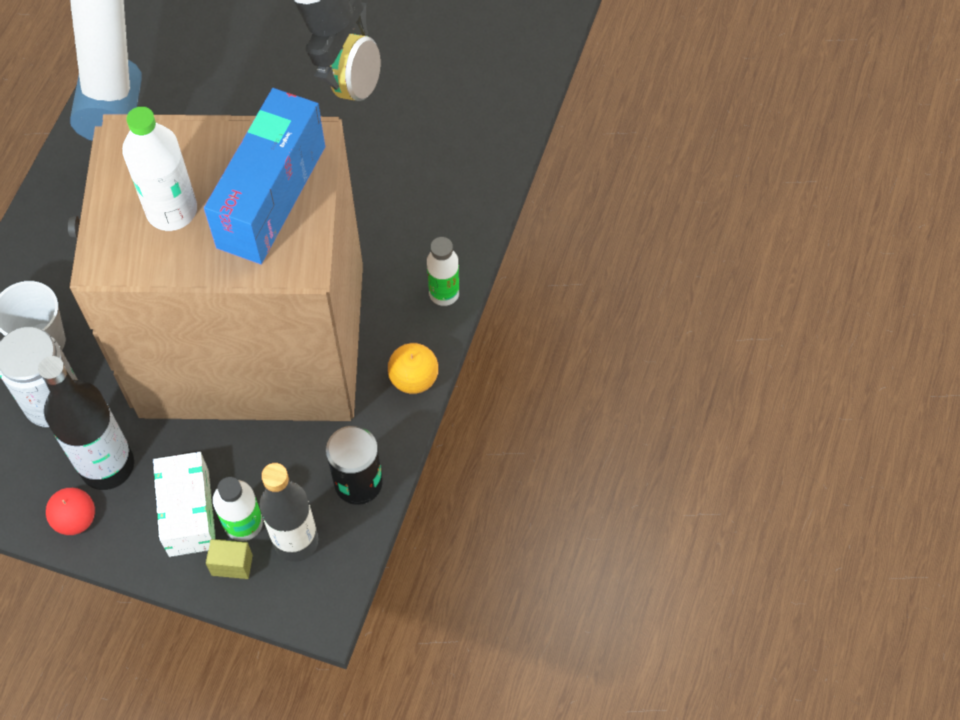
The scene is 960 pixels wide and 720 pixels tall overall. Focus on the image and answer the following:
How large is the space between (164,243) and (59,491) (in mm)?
411

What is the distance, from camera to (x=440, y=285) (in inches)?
85.20

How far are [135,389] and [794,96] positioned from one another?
5.514 feet

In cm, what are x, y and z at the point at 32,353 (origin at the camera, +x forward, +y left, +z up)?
(201.6, 58.6, 0.9)

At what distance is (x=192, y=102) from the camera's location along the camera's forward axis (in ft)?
7.804

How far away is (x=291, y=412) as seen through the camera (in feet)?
6.936

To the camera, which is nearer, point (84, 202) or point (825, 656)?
point (84, 202)

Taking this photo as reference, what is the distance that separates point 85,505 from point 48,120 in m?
1.369

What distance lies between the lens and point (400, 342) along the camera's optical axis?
2.191 m

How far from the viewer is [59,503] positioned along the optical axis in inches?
79.64

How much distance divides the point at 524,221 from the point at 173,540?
4.133ft

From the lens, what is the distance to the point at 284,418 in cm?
213.2

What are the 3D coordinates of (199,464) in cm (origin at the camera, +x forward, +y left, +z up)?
(203.7, 37.1, -13.8)

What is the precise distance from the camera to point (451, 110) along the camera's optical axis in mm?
2369

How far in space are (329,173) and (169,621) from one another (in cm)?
111.0

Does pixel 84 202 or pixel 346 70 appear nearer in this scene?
pixel 84 202

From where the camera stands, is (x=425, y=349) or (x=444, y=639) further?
(x=444, y=639)

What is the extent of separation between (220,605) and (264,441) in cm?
23.8

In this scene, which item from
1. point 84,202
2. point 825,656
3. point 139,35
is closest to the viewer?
point 84,202

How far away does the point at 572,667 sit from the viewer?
2.644 metres

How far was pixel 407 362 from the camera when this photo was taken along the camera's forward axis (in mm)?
2105

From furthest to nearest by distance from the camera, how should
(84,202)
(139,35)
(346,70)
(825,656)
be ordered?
(825,656)
(139,35)
(346,70)
(84,202)

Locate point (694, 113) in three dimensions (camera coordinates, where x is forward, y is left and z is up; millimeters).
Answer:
(3159, -440, 506)
